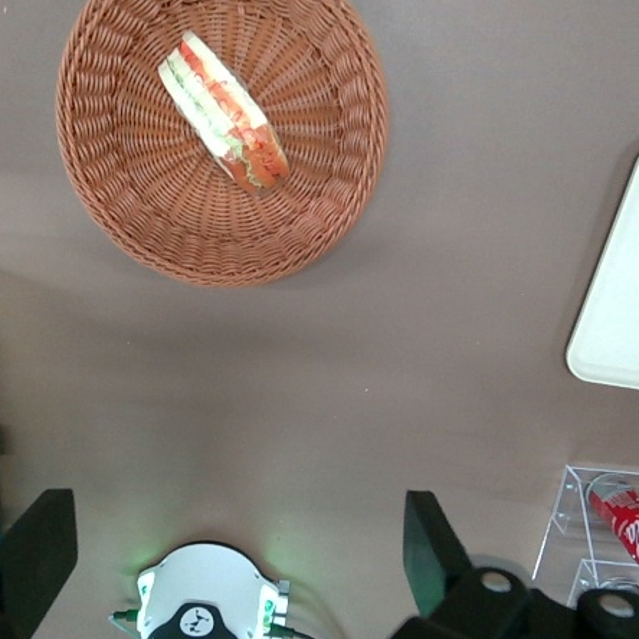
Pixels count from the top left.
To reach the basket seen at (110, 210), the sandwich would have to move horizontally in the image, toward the left.
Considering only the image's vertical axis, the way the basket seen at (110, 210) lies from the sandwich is down.
